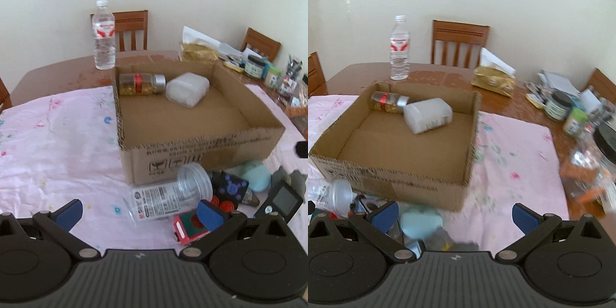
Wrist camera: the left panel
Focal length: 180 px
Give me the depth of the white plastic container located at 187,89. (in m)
0.31
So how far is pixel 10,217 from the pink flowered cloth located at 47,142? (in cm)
24
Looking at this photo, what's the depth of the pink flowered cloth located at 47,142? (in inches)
11
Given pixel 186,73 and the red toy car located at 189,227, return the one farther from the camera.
pixel 186,73
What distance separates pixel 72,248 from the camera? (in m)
0.06
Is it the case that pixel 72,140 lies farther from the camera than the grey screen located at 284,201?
yes
